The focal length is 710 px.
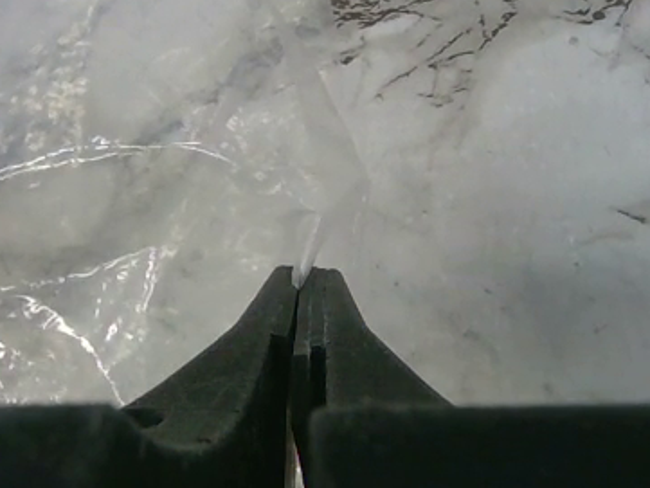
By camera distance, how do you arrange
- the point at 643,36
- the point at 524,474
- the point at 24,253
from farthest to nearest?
the point at 24,253
the point at 643,36
the point at 524,474

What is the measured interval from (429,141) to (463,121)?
1.0 centimetres

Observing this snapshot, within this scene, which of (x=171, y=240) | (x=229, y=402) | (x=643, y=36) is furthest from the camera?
(x=171, y=240)

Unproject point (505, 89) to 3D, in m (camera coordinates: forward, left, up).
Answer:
(0.175, -0.045, 0.039)

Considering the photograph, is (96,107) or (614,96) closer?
(614,96)

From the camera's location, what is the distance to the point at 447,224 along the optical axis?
0.607 feet

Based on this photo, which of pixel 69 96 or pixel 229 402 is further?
pixel 69 96

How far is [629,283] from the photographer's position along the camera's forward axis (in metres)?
0.165

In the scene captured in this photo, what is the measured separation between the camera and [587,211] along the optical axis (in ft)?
0.551

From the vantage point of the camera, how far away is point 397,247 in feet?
0.632

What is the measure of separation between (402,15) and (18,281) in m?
0.176

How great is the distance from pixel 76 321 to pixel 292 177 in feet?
0.342

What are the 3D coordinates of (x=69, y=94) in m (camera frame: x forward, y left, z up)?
(0.246, 0.090, 0.052)

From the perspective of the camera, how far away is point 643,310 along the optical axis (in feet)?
0.539

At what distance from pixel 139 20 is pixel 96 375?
0.405ft

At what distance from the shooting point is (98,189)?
0.243 metres

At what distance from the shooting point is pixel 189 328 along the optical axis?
0.754 ft

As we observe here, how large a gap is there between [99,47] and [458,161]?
5.22 inches

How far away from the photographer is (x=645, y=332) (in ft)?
0.540

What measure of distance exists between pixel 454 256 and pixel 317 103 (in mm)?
58

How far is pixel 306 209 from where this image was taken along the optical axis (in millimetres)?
205

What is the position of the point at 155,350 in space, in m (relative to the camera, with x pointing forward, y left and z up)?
(0.239, 0.056, -0.035)

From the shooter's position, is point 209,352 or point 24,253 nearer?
point 209,352
